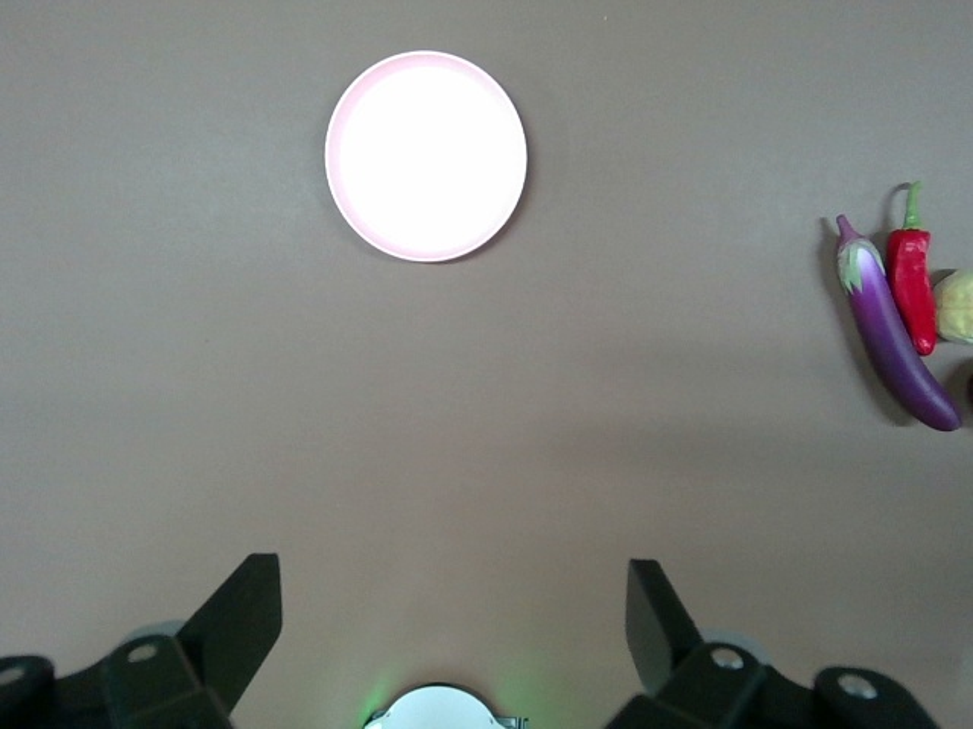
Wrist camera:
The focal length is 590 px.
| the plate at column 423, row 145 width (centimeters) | 20 |
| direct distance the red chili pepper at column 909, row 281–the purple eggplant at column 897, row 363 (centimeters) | 8 |
